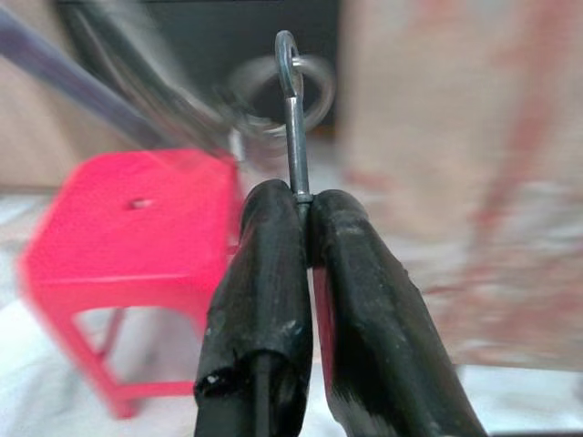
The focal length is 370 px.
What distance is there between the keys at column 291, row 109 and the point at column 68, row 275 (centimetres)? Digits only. 47.9
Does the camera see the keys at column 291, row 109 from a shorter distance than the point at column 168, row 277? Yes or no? Yes.
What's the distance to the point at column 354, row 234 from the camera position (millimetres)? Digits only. 70
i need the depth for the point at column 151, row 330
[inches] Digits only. 35.2
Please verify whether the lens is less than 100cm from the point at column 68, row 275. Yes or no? Yes.
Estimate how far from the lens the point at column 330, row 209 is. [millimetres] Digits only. 82
